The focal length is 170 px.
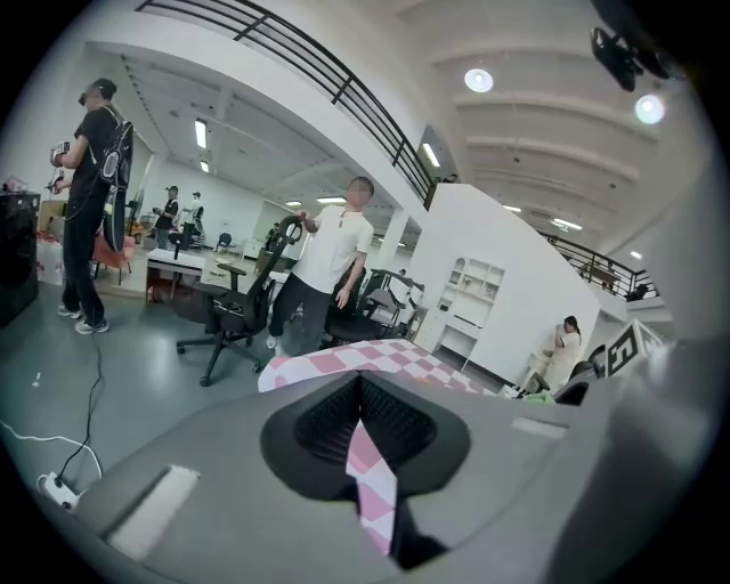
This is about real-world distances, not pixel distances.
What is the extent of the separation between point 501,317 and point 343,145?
3749mm

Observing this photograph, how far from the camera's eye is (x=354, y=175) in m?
2.924

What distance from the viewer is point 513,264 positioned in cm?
252.1

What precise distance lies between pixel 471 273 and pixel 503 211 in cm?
146.9

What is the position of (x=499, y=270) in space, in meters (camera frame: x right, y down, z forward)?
(2.565, -0.347, 2.662)

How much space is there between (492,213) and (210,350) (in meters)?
4.684

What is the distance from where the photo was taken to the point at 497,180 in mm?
4920

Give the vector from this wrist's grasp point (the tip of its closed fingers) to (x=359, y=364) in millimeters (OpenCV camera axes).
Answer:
(-9, 152, 338)

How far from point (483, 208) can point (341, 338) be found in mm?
3783

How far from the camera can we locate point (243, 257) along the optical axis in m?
5.757

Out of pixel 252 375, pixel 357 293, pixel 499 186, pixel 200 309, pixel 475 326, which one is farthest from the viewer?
pixel 499 186

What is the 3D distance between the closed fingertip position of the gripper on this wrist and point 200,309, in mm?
1103

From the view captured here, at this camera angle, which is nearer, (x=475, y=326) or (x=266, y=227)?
(x=475, y=326)

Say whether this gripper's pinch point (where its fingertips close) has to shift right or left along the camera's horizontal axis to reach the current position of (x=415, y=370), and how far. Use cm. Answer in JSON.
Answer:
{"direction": "right", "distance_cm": 17.5}

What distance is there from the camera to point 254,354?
127.1 centimetres

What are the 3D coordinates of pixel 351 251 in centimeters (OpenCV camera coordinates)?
(-5.9, -26.8, 118.3)

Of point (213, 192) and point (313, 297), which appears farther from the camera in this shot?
point (213, 192)

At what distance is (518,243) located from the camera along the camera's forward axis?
2487mm

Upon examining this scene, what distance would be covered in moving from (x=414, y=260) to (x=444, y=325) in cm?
167.2

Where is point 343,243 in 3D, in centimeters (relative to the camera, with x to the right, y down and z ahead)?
(-11.0, -31.1, 112.8)

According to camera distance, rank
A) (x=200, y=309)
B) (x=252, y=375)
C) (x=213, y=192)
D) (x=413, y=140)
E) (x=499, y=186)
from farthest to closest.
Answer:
(x=499, y=186)
(x=213, y=192)
(x=413, y=140)
(x=252, y=375)
(x=200, y=309)

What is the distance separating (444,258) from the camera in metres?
3.372

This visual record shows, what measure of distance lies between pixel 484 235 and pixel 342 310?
124.35 inches

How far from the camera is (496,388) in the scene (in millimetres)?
2223

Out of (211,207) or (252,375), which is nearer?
(252,375)

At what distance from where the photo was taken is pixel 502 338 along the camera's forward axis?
99.79 inches

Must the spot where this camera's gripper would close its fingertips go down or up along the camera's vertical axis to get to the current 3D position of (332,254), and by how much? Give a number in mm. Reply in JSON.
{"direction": "up", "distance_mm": 287}
